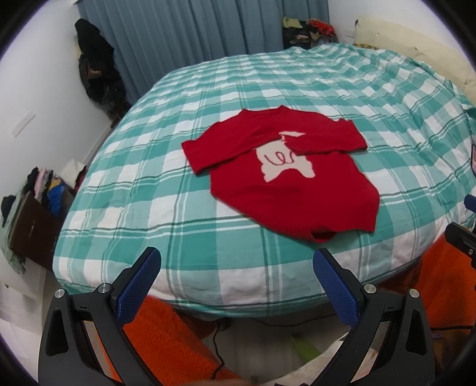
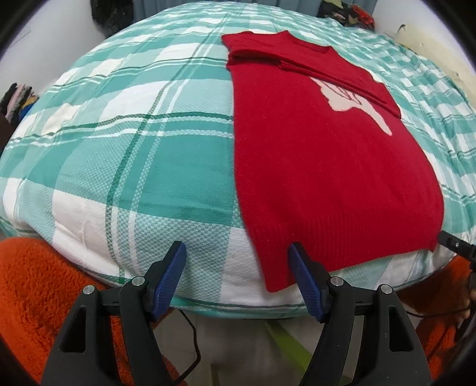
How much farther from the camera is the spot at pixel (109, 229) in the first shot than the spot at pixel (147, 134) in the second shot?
0.231 metres.

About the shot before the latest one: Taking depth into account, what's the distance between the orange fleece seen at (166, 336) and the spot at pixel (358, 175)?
0.470 metres.

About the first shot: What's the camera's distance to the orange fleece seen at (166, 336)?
0.193 metres.

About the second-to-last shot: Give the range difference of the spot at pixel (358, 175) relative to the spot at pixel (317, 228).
0.072 metres.

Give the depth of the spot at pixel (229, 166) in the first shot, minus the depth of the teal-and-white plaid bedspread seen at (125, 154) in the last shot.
0.282 metres.

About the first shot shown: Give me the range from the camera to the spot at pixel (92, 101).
1.575 metres.

